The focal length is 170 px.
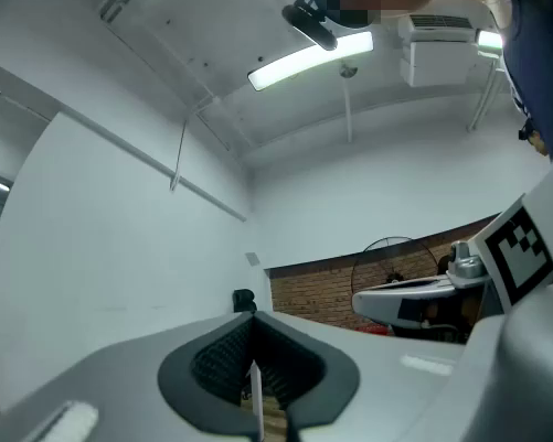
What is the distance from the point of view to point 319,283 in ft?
6.998

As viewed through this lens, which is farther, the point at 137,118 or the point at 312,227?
the point at 312,227

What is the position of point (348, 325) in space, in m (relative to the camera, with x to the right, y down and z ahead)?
(0.954, 1.325, 1.853)

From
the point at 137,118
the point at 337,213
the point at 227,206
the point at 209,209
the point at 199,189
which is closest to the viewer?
the point at 137,118

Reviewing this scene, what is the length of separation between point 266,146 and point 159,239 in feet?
6.825

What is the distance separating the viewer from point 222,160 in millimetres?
2115

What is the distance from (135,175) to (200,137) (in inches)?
41.09

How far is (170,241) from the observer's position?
113.1 cm

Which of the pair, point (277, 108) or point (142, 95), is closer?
point (142, 95)

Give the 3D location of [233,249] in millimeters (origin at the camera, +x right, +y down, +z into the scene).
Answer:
(-527, 353, 1976)

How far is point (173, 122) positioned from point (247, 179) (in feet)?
5.037

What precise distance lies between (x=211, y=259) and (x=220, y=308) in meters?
0.501

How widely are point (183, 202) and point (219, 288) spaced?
36.10 inches

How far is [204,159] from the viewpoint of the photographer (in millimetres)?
1737

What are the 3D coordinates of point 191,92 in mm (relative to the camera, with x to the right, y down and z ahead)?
(-915, -1497, 1500)

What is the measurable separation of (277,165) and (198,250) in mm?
1971

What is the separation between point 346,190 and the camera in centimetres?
228.1

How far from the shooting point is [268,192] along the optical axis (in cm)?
265.1

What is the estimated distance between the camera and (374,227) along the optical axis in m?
2.018

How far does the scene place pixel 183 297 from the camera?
110.1cm

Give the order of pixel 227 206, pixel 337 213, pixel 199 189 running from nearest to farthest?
pixel 199 189
pixel 227 206
pixel 337 213

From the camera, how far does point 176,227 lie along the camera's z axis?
1.222 metres

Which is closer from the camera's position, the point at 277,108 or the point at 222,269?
the point at 222,269
